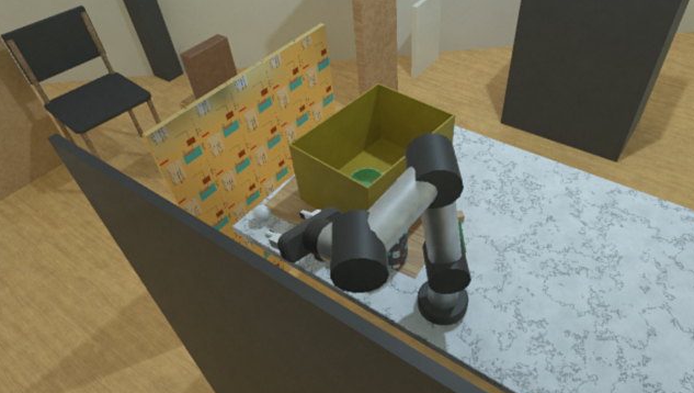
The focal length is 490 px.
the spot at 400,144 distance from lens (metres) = 1.7
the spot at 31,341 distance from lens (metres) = 2.2
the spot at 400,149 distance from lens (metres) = 1.7
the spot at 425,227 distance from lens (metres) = 1.0
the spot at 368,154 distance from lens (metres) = 1.7
